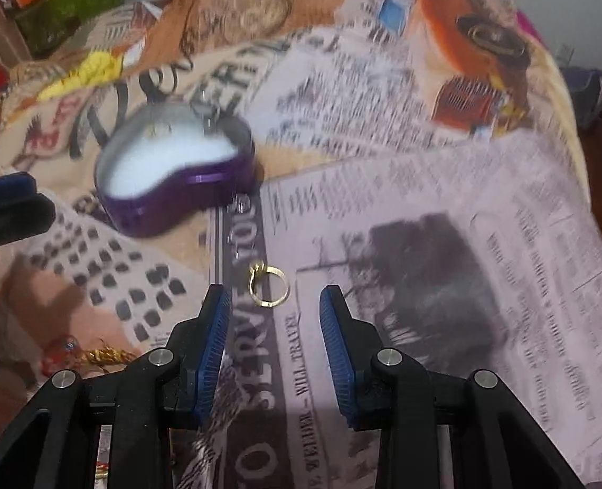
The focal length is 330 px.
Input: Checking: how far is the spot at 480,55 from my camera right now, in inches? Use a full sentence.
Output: The range from the camera to the spot at 480,55 is 16.3 in.
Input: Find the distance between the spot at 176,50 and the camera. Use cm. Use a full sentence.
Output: The z-distance from the camera to the spot at 176,50 is 48.5 cm.
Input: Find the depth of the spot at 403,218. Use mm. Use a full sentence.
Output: The spot at 403,218 lies at roughly 185 mm from the camera.
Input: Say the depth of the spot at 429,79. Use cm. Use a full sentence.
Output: The estimated depth of the spot at 429,79 from the camera is 25.7 cm.
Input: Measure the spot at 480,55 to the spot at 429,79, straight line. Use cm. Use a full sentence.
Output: Measured in 3D, the distance from the spot at 480,55 to the spot at 429,79 is 28.6 cm.
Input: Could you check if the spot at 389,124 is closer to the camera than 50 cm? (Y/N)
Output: Y
